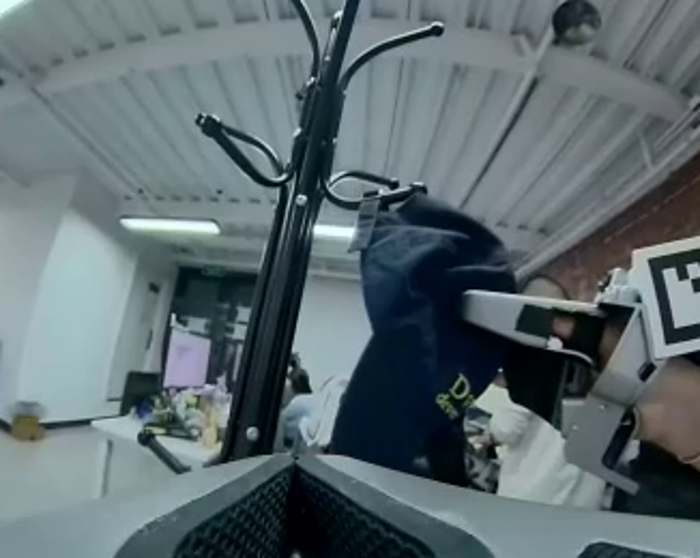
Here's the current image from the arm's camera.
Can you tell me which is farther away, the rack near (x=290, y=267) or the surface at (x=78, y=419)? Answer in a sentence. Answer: As for the rack near (x=290, y=267) and the surface at (x=78, y=419), the farther away is the surface at (x=78, y=419).
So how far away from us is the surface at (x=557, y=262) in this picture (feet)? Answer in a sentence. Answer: The estimated depth of the surface at (x=557, y=262) from the camera is 9.8 ft.
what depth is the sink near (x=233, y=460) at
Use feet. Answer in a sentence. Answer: I can't find the sink in this picture.
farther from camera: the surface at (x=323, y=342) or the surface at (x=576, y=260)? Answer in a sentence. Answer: Of the surface at (x=323, y=342) and the surface at (x=576, y=260), the one sitting further away is the surface at (x=323, y=342).
